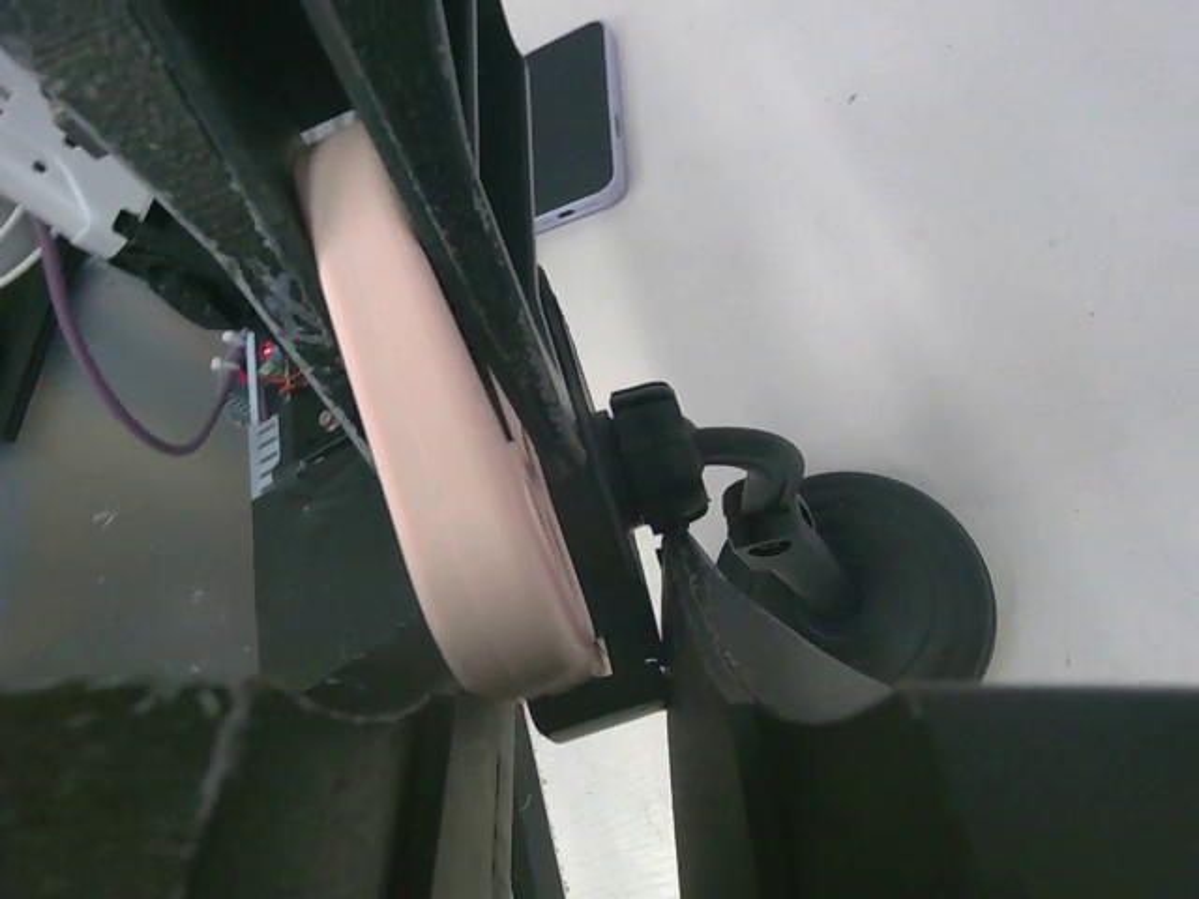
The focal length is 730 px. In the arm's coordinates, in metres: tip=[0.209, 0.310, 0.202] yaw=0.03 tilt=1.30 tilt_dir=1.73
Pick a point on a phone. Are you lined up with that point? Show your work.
Phone: at (581, 178)
Where the gripper would land if it went straight down: (594, 545)
Gap right in the image ≈ -0.094 m
Gap up in the image ≈ 0.281 m
Image right, in the arm's axes = (cos(yaw), sin(yaw)) = (cos(0.03), sin(0.03)) = (1.000, 0.030)
Image up, in the arm's axes = (-sin(yaw), cos(yaw)) = (-0.030, 1.000)
Move = gap right · image right + gap up · image up = -0.094 · (1.000, 0.030) + 0.281 · (-0.030, 1.000) = (-0.102, 0.278) m
Goal = tip + move = (0.209, 0.310) + (-0.102, 0.278) = (0.107, 0.588) m
Distance to move = √((-0.102)² + 0.278²) = 0.296 m
Lined up (within 0.02 m)? 0.296 ≥ 0.02, so no
